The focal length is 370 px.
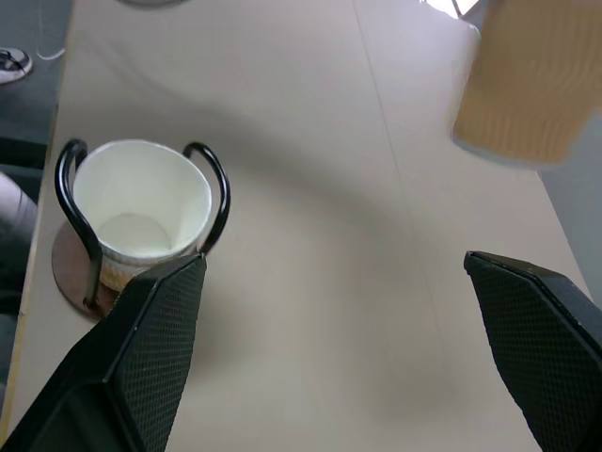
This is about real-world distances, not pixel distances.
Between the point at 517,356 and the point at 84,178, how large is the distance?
213 millimetres

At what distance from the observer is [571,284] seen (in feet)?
0.24

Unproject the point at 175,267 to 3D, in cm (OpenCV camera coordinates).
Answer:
(-2.8, 1.0, 8.5)

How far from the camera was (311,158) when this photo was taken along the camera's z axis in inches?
17.09

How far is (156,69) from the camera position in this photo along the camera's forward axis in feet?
1.25

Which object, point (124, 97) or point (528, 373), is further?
point (124, 97)

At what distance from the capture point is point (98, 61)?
0.35 meters

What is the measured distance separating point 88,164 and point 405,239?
36.1cm

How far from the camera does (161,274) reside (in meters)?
0.08

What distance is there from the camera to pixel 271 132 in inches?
16.54

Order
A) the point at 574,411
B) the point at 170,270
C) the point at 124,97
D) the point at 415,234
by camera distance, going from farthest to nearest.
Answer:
the point at 415,234 > the point at 124,97 > the point at 170,270 > the point at 574,411

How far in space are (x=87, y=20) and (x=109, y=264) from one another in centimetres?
28.5

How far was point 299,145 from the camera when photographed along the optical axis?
0.43 meters

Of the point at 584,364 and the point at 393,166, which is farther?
the point at 393,166

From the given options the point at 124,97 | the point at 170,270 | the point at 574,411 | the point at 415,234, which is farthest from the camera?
the point at 415,234

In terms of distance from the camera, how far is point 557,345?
0.216 feet

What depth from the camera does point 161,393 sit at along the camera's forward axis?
71mm

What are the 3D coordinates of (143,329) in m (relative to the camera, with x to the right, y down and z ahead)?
(-0.027, 0.018, 0.065)

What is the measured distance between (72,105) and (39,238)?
0.418 feet

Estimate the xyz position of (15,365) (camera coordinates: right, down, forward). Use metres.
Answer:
(-0.184, 0.091, 0.240)

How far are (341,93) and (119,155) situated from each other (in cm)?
36.4

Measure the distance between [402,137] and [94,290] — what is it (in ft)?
1.44

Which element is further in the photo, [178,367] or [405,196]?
[405,196]
